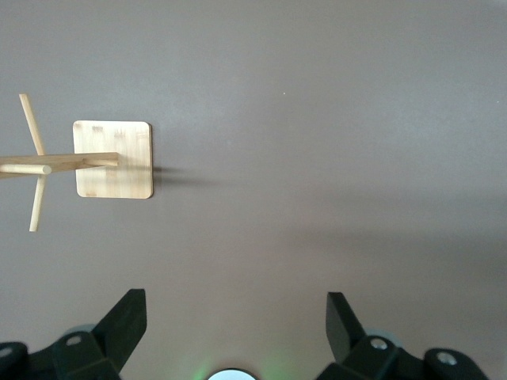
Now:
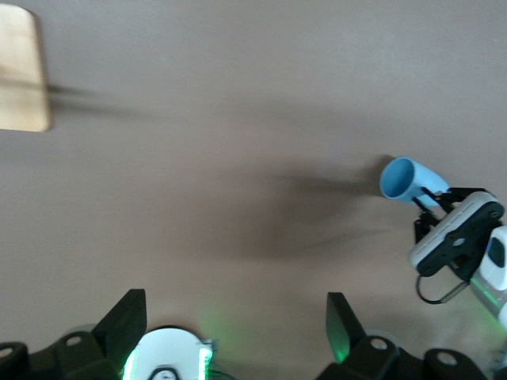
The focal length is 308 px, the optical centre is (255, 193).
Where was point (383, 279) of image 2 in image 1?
[441, 330]
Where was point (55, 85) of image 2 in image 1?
[157, 167]
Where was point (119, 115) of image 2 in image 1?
[198, 184]
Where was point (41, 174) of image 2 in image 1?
[143, 230]
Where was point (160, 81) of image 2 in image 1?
[227, 158]
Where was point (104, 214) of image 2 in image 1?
[184, 261]
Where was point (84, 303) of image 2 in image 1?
[164, 341]
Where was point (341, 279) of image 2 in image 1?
[395, 327]
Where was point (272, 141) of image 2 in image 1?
[314, 197]
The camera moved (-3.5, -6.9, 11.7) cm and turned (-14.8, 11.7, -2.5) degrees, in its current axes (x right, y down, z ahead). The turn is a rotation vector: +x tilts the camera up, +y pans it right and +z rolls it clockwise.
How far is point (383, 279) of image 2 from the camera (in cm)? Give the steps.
Match in image 1: (441, 330)
Lens distortion: small
With the camera's turn undone = (441, 330) rotated by (14.8, -11.7, 2.5) degrees = (350, 240)
Shift in y = 240 − 279 = -39 px
Pixels from centre = 240 − 193 = 47 px
Depth = (focal length × move down − pixels from centre × move ahead) / shift = (308 × (-6.9) − 47 × 11.7) / (-39) = (-2125.2 − 549.9) / (-39) = -2675.1 / (-39) = 68.6 cm
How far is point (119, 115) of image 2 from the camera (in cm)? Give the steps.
Match in image 1: (198, 184)
Lens distortion: small
With the camera's turn undone = (198, 184) rotated by (14.8, -11.7, 2.5) degrees = (127, 94)
Shift in y = 94 − 115 = -21 px
Pixels from centre = 94 − 193 = -99 px
Depth = (focal length × move down − pixels from centre × move ahead) / shift = (308 × (-6.9) − (-99) × 11.7) / (-21) = (-2125.2 − (-1158.3)) / (-21) = -966.9 / (-21) = 46.0 cm
